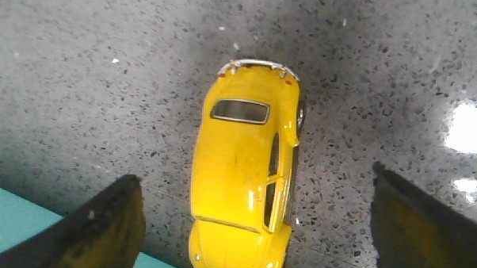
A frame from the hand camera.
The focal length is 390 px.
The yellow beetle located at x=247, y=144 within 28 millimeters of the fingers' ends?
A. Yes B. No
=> B
